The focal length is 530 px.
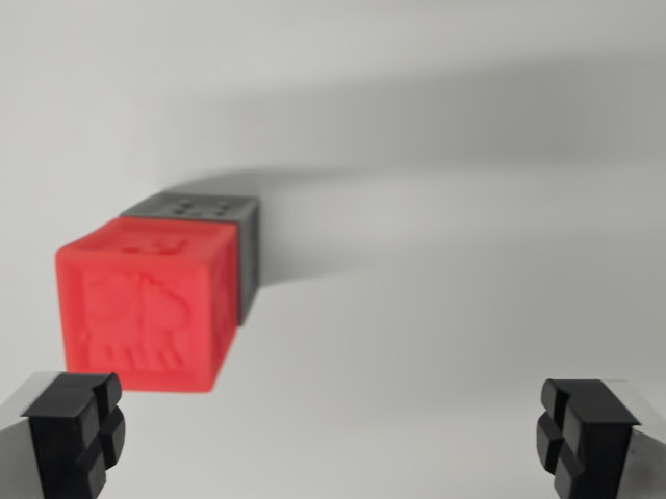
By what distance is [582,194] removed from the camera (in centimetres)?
28.2

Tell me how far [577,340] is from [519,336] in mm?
33

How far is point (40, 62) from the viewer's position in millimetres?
267

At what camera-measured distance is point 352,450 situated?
33.0cm

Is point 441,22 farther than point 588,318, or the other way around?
point 588,318

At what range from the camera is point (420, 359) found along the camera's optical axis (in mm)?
312

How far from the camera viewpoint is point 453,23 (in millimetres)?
259

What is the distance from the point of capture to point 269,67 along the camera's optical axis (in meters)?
0.266

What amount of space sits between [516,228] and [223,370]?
0.188 meters

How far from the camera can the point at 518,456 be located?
1.081ft

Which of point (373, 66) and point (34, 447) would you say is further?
point (373, 66)

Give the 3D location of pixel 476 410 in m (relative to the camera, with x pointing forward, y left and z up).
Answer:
(0.320, -0.082, -0.096)

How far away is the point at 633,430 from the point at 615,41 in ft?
0.767

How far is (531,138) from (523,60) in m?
0.039

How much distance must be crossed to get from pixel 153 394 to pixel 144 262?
0.160 m

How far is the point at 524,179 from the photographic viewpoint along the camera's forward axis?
28.1 centimetres

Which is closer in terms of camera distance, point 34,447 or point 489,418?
point 34,447

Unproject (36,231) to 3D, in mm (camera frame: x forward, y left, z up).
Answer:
(293, 168, 11)

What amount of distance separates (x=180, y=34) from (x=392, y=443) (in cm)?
26.1

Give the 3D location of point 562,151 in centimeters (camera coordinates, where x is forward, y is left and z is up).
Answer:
(27.6, -11.5, 5.2)

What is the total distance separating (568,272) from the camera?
11.61 inches

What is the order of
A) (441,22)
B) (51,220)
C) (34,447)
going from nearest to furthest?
(34,447), (441,22), (51,220)

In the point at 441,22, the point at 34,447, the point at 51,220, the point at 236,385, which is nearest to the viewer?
the point at 34,447
